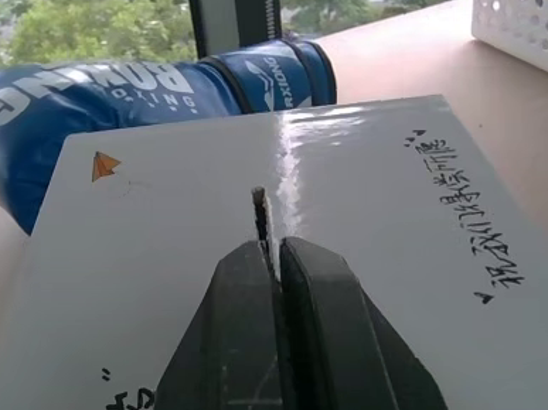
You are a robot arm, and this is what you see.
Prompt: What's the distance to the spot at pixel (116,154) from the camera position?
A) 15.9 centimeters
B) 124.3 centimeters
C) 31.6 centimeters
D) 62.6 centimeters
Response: A

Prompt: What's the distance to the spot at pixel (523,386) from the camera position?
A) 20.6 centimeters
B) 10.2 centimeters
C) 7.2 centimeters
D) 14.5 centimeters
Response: B

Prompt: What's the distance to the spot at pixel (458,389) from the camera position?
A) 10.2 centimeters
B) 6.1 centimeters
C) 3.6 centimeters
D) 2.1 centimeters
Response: A

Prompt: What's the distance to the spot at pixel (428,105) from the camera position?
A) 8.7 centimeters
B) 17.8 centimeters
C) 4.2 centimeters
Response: B

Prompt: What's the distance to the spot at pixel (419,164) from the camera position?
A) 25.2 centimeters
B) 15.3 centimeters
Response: B

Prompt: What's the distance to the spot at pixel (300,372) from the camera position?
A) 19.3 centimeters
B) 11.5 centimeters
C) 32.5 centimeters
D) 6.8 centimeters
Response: D

